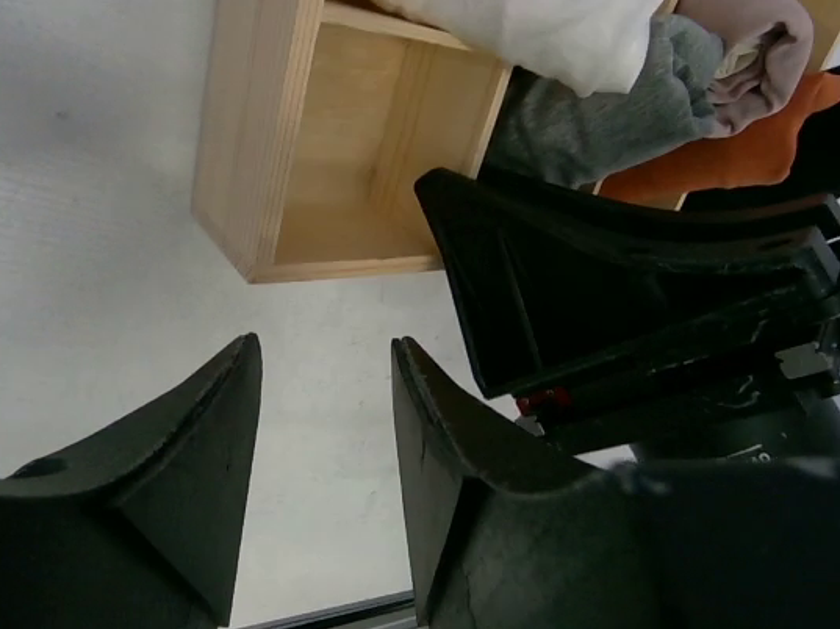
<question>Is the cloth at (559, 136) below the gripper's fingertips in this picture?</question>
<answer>no</answer>
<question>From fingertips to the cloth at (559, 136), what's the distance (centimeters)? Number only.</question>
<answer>11.8</answer>
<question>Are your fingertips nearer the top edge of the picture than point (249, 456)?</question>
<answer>yes</answer>
